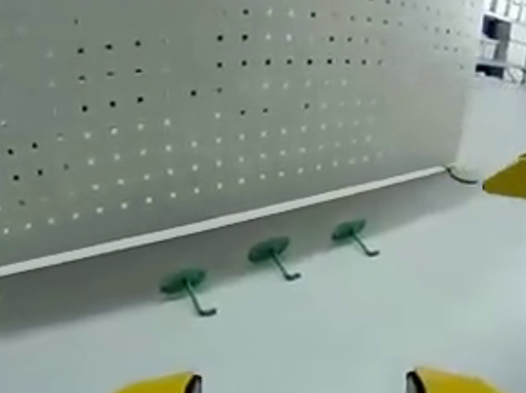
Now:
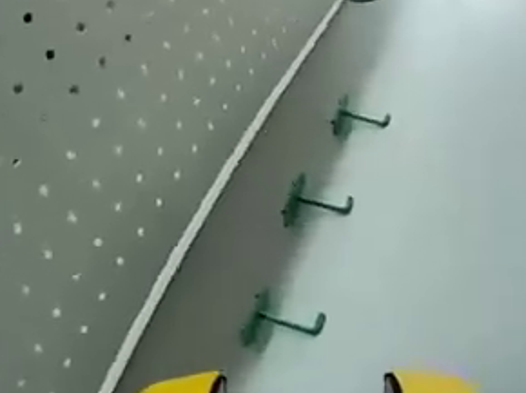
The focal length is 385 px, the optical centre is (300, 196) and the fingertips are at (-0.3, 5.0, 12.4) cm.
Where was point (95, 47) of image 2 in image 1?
[219, 81]
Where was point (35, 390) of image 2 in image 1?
[45, 210]
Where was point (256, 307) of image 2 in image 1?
[190, 277]
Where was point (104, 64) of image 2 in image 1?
[219, 92]
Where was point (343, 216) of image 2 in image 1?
[286, 280]
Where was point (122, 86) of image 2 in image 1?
[222, 112]
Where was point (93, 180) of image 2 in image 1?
[168, 145]
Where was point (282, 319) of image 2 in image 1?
[194, 295]
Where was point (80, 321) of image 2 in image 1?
[101, 205]
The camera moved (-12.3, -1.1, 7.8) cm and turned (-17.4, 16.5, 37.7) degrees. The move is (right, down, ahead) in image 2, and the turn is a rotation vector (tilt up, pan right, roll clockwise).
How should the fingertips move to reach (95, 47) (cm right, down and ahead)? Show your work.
Same point in image 1: (219, 81)
Lens distortion: too large to triangulate
Estimated depth ≈ 18.9 cm
Right of the camera ≈ -12.0 cm
Down from the camera ≈ -8.7 cm
From the fingertips = (right, down, depth) - fingertips = (-12.0, -8.7, 18.9) - (-0.3, 5.0, 12.4) = (-11.7, -13.7, 6.5) cm
Between the fingers? no
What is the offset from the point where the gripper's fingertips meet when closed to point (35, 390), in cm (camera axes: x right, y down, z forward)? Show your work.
Same point in image 1: (45, 210)
Lens distortion: too large to triangulate
Estimated depth ≈ 16.8 cm
Right of the camera ≈ -16.0 cm
Down from the camera ≈ 11.7 cm
From the fingertips = (right, down, depth) - fingertips = (-16.0, 11.7, 16.8) - (-0.3, 5.0, 12.4) = (-15.7, 6.7, 4.4) cm
Between the fingers? no
